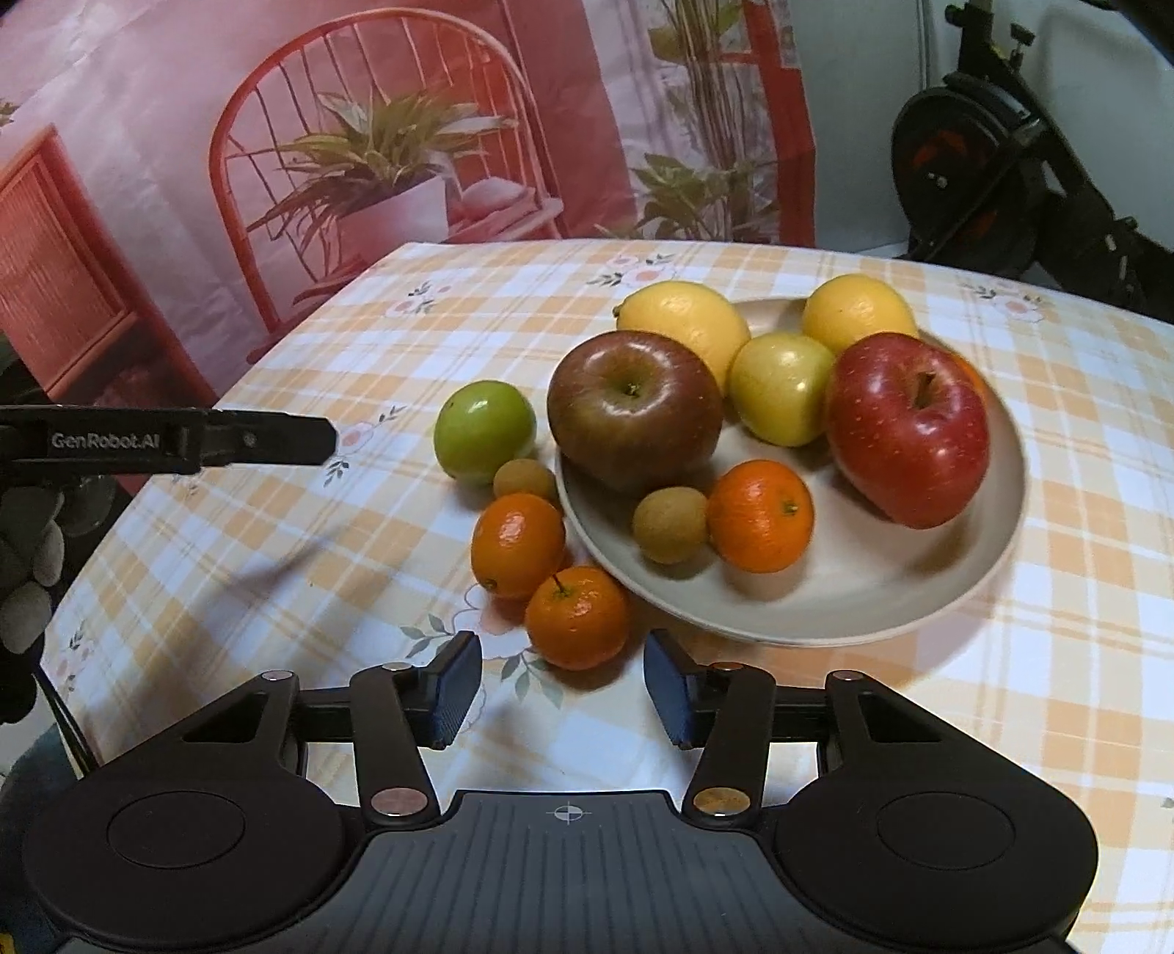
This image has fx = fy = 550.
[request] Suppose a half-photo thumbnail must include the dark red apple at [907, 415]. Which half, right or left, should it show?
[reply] right
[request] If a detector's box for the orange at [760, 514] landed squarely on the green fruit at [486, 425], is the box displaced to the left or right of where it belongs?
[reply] left
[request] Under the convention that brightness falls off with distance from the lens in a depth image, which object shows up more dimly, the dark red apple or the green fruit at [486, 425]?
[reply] the green fruit
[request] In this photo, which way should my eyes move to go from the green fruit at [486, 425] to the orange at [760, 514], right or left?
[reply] right
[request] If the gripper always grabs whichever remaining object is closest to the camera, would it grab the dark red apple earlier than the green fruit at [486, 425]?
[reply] yes
